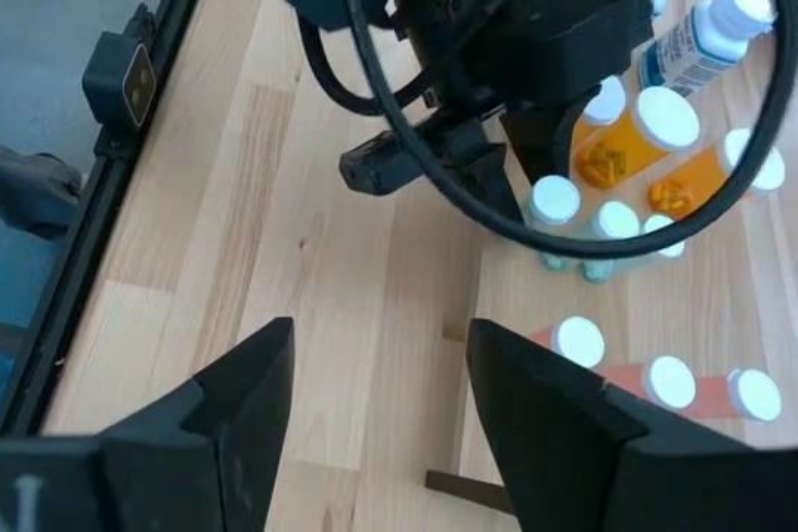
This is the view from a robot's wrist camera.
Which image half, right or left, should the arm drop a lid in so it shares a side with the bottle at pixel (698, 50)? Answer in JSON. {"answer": "right"}
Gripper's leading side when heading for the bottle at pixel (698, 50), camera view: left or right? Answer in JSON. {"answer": "right"}
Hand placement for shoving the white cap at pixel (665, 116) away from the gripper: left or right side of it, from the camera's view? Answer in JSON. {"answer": "left"}
